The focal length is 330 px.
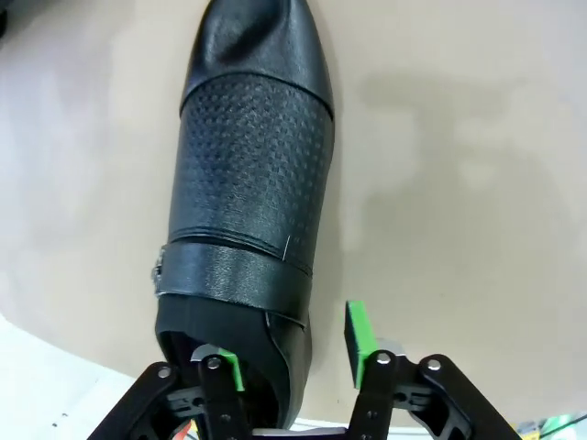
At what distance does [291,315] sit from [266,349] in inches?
0.74

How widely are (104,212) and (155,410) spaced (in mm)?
219

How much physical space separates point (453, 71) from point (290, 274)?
0.138m

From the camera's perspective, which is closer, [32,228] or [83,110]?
[83,110]

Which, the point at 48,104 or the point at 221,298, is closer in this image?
the point at 221,298

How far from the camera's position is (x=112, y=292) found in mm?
278

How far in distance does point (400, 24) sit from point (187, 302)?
17.7 centimetres

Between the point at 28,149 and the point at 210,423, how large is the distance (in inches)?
13.54

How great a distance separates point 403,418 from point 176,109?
287 millimetres

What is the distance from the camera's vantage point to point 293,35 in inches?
5.56

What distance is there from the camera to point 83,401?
43.7 centimetres

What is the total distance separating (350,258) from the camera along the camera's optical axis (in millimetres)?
203

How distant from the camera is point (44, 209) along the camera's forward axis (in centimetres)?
27.8

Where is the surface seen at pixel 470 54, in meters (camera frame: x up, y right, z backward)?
(0.092, 0.095, -0.148)

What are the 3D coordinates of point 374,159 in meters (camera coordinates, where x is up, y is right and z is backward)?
(0.035, 0.045, -0.182)

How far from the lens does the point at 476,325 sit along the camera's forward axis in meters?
0.193

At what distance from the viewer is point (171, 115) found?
207 millimetres

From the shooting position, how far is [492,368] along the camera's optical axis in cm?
19.8

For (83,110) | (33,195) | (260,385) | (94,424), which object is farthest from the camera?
(94,424)

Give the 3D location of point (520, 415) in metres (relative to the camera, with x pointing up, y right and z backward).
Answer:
(-0.165, 0.192, -0.202)

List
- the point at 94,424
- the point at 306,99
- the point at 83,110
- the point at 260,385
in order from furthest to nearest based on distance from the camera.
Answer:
the point at 94,424 → the point at 83,110 → the point at 306,99 → the point at 260,385

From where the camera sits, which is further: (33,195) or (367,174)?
(33,195)

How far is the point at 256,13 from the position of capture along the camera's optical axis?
142 mm
